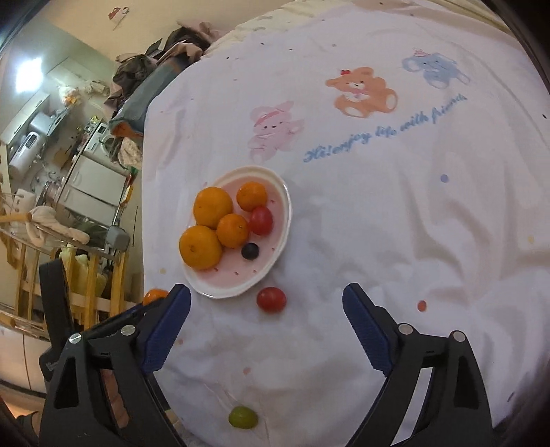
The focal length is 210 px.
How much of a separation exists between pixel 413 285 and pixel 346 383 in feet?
0.358

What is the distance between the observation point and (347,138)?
24.9 centimetres

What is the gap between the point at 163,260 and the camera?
335mm

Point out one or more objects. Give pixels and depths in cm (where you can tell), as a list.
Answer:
- green grape (243,417)
- loose red tomato (272,299): 21.8 cm
- white tablecloth (378,224): 19.7 cm

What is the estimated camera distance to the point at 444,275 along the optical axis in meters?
0.140

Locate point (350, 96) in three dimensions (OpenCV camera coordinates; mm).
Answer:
(132, -208, 267)

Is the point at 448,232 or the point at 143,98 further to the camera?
the point at 143,98

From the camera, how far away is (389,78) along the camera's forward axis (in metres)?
0.234

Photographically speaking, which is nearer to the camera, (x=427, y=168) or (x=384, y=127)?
(x=427, y=168)

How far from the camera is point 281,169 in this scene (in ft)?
0.966

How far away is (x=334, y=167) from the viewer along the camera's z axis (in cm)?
24.6

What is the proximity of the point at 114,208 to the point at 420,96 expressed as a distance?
9.127 feet

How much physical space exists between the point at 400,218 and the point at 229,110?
1.349 ft

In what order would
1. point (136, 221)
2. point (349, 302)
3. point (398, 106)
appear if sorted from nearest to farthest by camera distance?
1. point (349, 302)
2. point (398, 106)
3. point (136, 221)

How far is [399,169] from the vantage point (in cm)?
19.8

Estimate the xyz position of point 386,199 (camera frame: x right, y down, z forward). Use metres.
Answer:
(0.128, -0.031, 0.199)

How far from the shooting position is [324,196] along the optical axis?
244 millimetres

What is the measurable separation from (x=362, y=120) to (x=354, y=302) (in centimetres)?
25.5
